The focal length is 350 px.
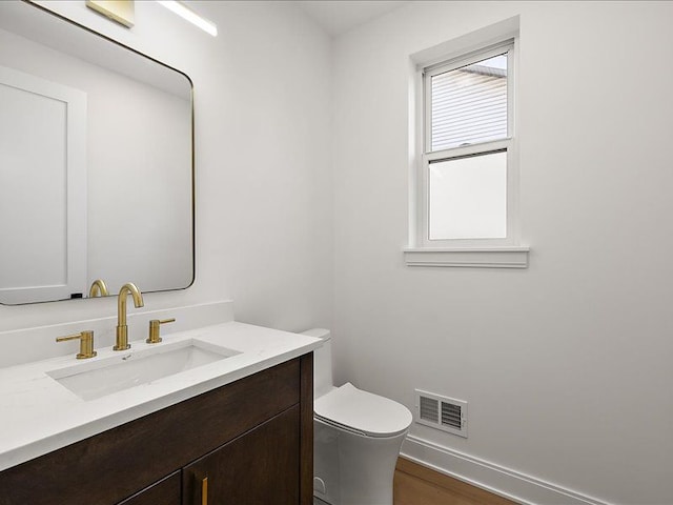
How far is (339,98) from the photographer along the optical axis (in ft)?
7.48

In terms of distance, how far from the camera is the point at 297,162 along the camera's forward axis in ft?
6.59

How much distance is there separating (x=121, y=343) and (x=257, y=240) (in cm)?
78

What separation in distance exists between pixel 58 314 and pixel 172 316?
1.17ft

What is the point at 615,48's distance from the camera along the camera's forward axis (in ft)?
4.77

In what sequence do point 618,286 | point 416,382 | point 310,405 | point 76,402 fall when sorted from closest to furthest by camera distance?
point 76,402 → point 310,405 → point 618,286 → point 416,382

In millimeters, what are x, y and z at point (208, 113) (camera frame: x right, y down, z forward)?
(-566, -618, 1538)

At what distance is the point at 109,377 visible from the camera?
1059 mm

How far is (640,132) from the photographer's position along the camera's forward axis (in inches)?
55.6

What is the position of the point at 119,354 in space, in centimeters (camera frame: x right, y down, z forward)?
(-68, 32, 109)

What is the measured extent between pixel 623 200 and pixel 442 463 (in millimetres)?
1554

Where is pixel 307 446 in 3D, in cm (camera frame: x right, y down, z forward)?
(-10, 67, 121)

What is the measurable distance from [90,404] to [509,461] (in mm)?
1820

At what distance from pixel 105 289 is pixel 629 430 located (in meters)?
2.12

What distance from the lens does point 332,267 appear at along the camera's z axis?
2303 millimetres

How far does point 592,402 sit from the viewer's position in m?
1.51

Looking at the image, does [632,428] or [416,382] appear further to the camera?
[416,382]

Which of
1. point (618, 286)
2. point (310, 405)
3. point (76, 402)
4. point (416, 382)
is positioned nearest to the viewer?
point (76, 402)

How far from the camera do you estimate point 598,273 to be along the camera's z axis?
1491mm

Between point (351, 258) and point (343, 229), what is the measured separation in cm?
20

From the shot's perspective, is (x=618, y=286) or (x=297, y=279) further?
(x=297, y=279)

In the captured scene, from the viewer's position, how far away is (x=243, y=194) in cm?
169

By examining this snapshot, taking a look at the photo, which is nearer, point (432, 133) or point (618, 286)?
point (618, 286)
